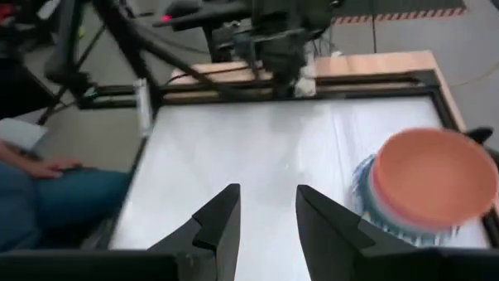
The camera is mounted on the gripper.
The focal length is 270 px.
Please say if the orange bowl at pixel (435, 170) is on the left or right of the tool.
Answer: right
how far ahead along the gripper direction is the orange bowl
Roughly is fine.
Answer: 12 inches
